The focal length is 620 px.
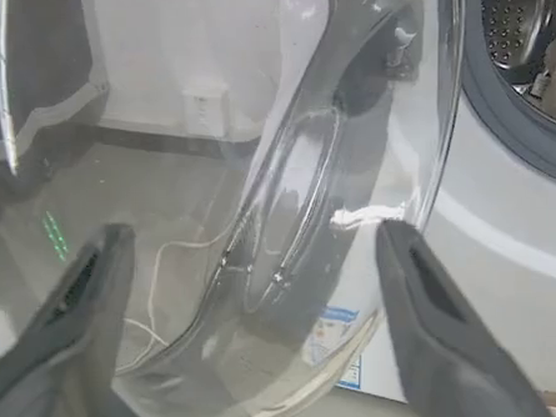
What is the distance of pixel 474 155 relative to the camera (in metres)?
0.538

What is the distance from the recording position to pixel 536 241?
556mm

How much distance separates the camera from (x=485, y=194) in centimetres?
55.2

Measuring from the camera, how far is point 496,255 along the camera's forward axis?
1.835ft

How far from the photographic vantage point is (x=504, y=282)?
0.571 metres
